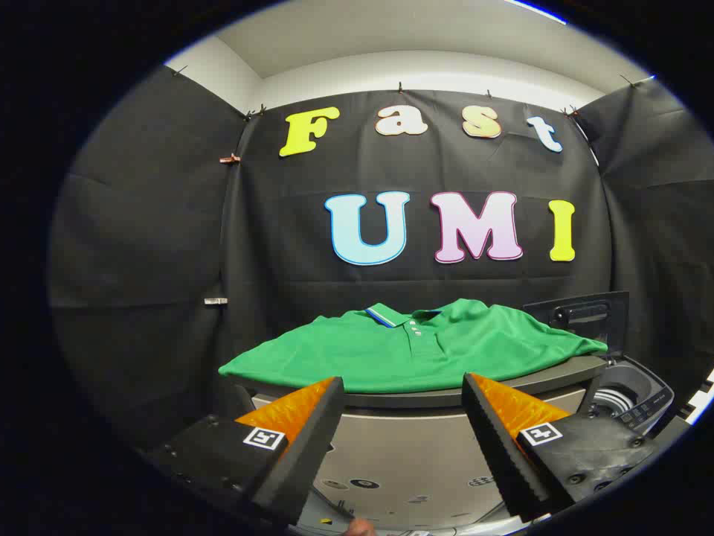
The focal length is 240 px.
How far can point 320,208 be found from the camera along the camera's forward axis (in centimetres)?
95.6

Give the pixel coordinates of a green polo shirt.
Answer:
[412,350]

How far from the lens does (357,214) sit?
0.929 metres

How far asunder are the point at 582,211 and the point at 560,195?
0.504 feet

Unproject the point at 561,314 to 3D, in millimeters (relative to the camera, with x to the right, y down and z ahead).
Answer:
(465, 121, 407)

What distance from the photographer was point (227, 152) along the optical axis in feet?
3.187

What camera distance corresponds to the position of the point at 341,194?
3.093 feet

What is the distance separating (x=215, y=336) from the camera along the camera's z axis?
0.947 metres

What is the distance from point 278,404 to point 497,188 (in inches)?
41.86

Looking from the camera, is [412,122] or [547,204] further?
[412,122]

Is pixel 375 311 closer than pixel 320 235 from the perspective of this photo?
Yes

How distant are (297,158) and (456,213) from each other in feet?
2.456

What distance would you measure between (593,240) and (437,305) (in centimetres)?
86.4

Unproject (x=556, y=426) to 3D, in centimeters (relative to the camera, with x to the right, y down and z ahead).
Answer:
(7.0, 6.9, 4.7)

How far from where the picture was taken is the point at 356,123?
0.952 meters

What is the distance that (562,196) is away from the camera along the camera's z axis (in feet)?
2.534

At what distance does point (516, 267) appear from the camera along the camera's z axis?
0.805 m

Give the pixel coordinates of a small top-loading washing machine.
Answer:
[631,394]

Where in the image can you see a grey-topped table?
(553,378)
